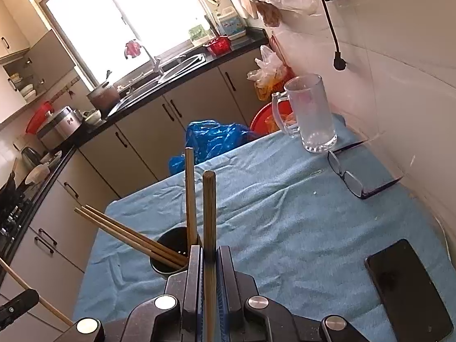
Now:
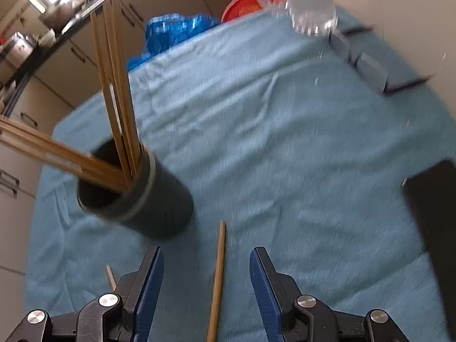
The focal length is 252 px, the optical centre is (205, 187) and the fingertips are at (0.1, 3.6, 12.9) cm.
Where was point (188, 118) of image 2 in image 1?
[224, 218]
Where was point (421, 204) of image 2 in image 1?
[378, 271]
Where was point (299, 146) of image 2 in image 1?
[298, 239]
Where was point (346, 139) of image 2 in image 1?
[330, 234]
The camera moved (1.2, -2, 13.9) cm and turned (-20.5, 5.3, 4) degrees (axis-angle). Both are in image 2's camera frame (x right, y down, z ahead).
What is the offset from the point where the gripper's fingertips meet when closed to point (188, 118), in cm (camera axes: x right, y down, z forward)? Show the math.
In image 1: (224, 218)
Lens distortion: too large to triangulate
Estimated depth ≈ 34.2 cm
Right of the camera ≈ -2.3 cm
Down from the camera ≈ -9.7 cm
From the fingertips = (right, down, depth) − fingertips = (-2.3, -9.7, 34.2) − (0.1, 3.6, 12.9) = (-2.4, -13.3, 21.3) cm
If I closed now, would that point be between the fingertips? no
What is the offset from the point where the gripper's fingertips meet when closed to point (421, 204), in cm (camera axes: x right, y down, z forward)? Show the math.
In image 1: (378, 271)
Lens distortion: too large to triangulate
Estimated depth ≈ 16.3 cm
Right of the camera ≈ 19.4 cm
Down from the camera ≈ 1.5 cm
From the fingertips = (right, down, depth) − fingertips = (19.4, 1.5, 16.3) − (0.1, 3.6, 12.9) = (19.3, -2.1, 3.4) cm
If I closed now, would that point be between the fingertips? no
